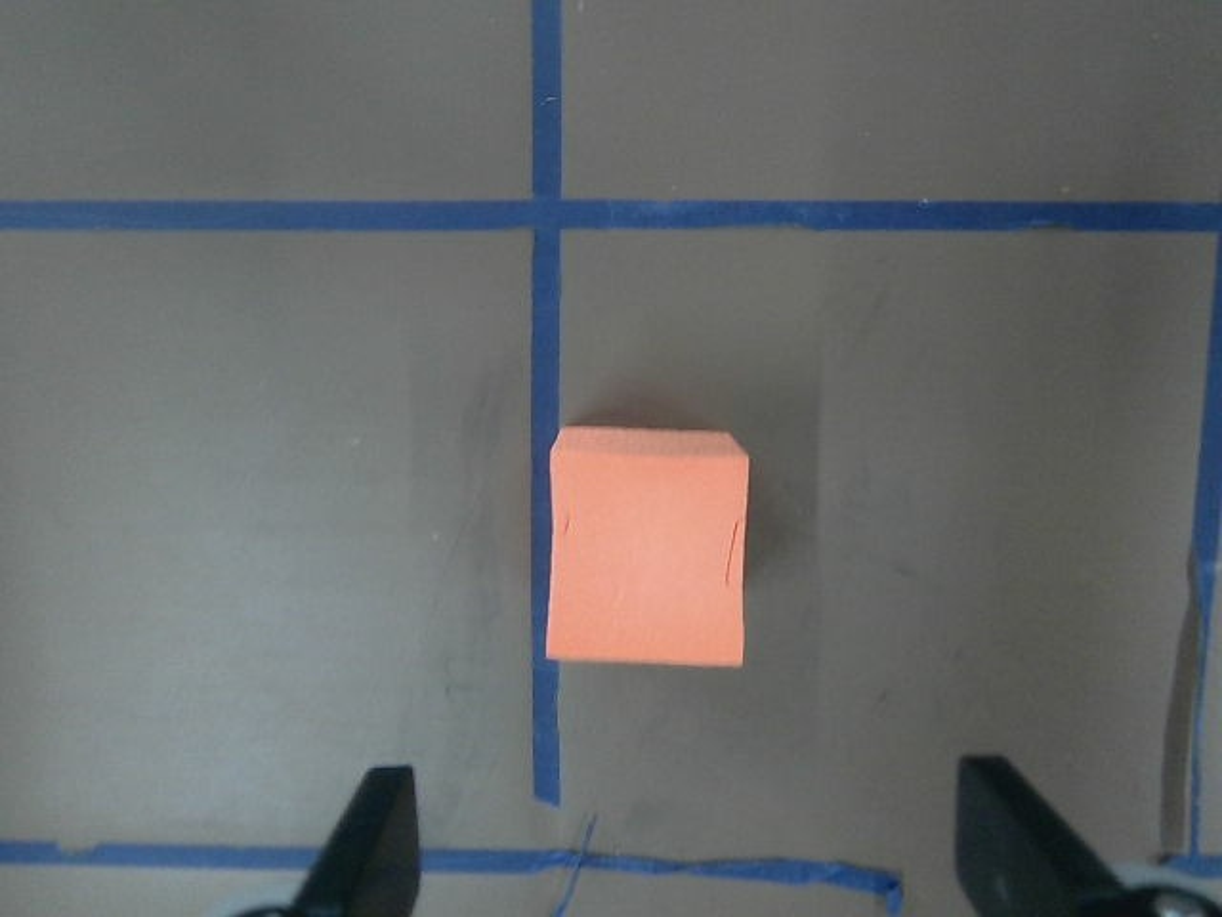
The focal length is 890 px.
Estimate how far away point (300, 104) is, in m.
0.297
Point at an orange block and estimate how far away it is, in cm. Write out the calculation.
Location: (646, 501)
Endpoints: (553, 543), (744, 549)
Size in pixels = √((744 − 553)² + (549 − 543)²) = 191 px
Physical size ≈ 5.5 cm
Distance = focal length × physical size / size in pixels = 890 × 5.5 / 191 = 25.6 cm
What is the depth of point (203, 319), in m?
0.308
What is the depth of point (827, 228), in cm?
30.0
